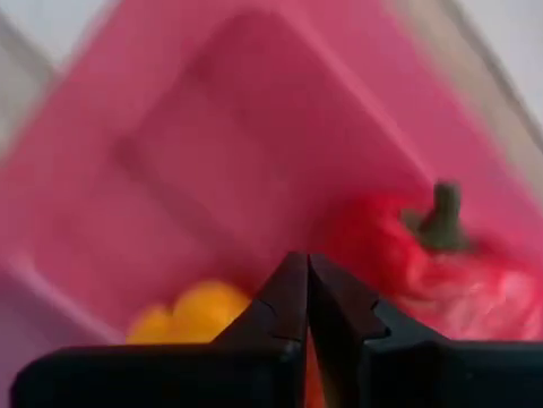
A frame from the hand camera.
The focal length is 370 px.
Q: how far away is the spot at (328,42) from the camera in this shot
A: 14.1 centimeters.
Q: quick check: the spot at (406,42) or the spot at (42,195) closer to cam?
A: The spot at (406,42).
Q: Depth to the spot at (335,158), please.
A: 15.6 centimeters.
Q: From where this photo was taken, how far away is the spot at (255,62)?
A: 14.3 centimeters.
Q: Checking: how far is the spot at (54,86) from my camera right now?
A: 14.7 centimeters.
